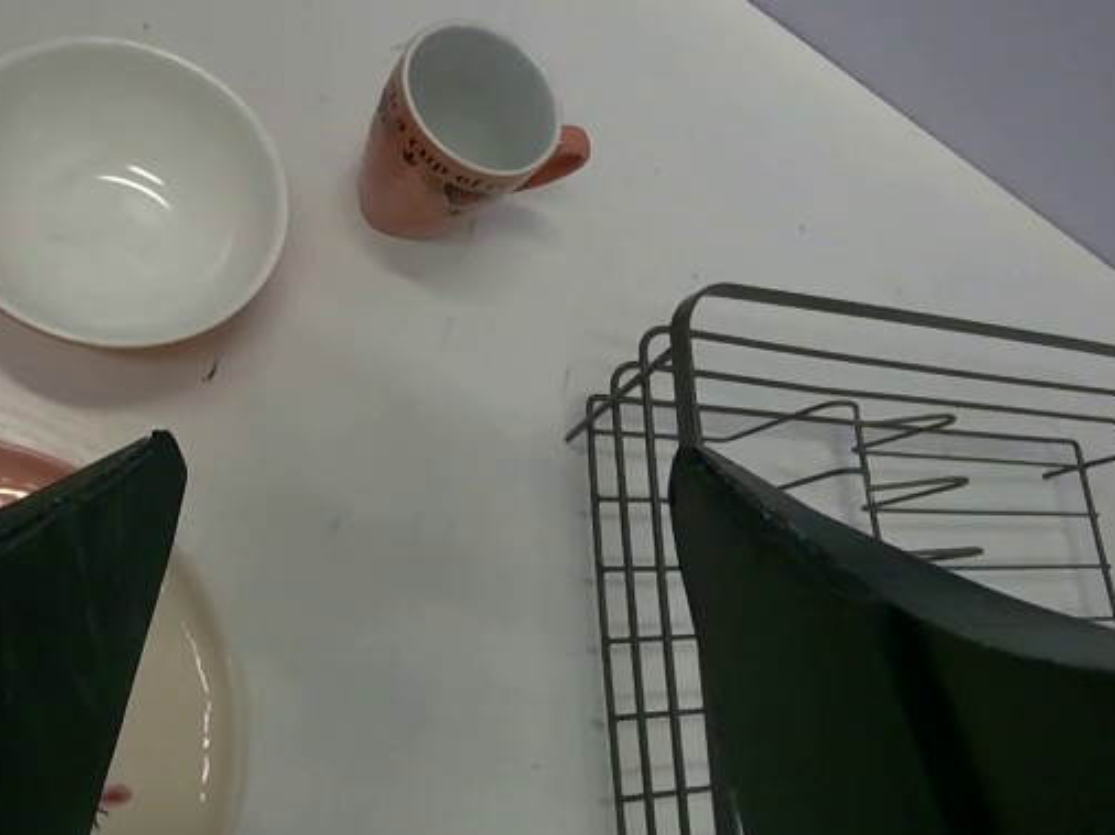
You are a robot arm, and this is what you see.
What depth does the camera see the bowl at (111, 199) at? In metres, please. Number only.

0.336

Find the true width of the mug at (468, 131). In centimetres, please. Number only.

8.2

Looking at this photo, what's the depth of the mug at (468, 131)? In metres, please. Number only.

0.358

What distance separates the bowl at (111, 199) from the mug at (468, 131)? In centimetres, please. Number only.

14.5

